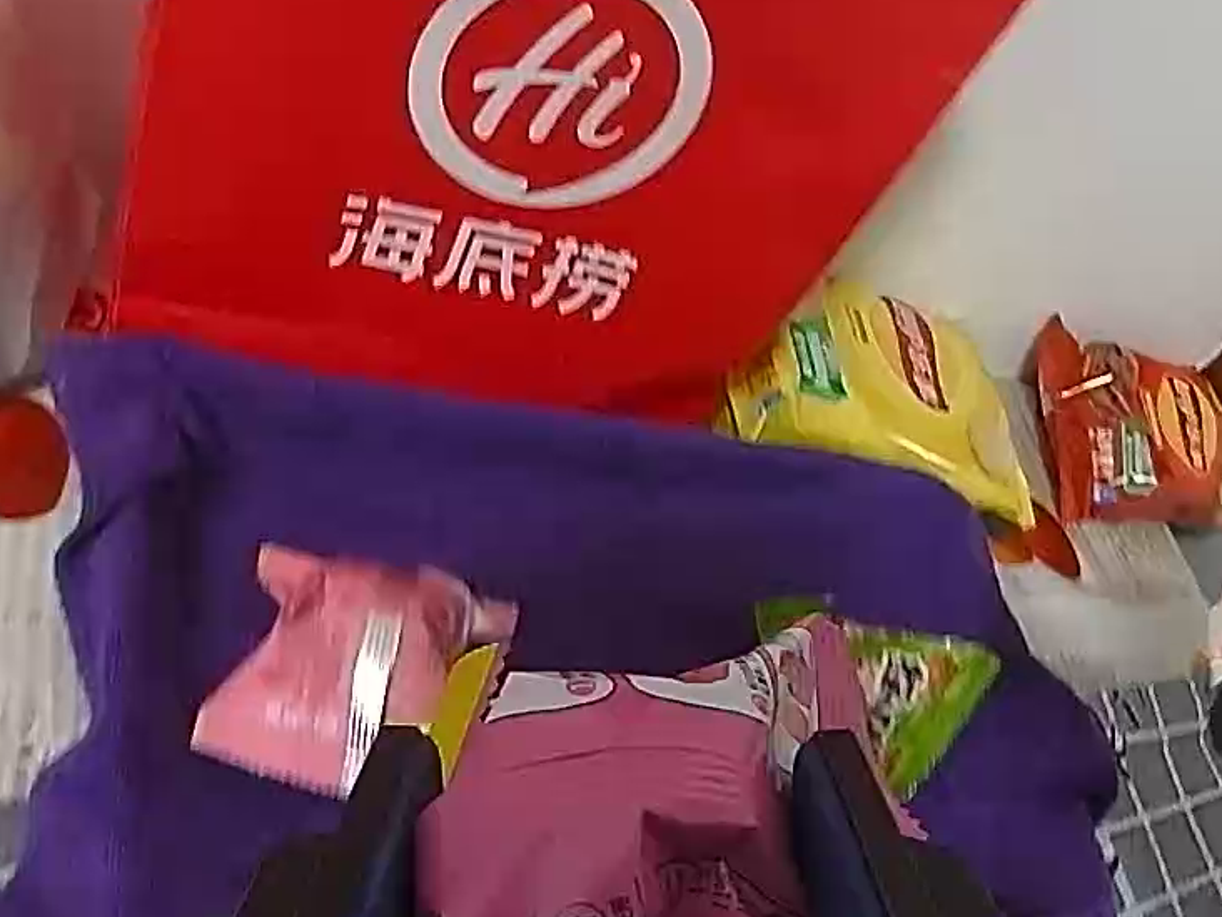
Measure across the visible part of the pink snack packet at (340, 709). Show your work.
Actual size: about 6.0 cm
Edges: (311, 787), (393, 570)
Apparent size = sqrt((393 - 311)^2 + (787 - 570)^2) = 232 px
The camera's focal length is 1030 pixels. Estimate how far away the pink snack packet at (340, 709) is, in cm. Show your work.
Depth = focal length * actual size / apparent size = 1030 * 6.0 / 232 = 26.6 cm
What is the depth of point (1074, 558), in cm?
52.4
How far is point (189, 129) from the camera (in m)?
0.250
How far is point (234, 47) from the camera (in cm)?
23.2
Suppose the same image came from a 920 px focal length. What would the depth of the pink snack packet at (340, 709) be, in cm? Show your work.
Depth = focal length * actual size / apparent size = 920 * 6.0 / 232 = 23.8 cm
